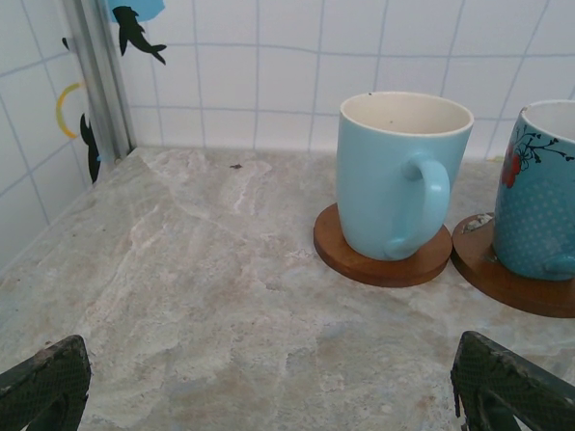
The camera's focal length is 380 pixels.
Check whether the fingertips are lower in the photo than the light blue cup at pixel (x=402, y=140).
Yes
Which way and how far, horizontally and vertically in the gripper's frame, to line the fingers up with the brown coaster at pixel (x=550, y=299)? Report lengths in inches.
Right by 7.4 inches, down by 3.4 inches
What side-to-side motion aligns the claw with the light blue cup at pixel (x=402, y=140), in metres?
Right by 0.075 metres
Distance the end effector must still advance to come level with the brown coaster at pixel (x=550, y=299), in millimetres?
Roughly 129 millimetres
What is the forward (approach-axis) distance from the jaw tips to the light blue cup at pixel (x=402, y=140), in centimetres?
Roughly 14.0 centimetres
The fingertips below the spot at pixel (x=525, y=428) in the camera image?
No
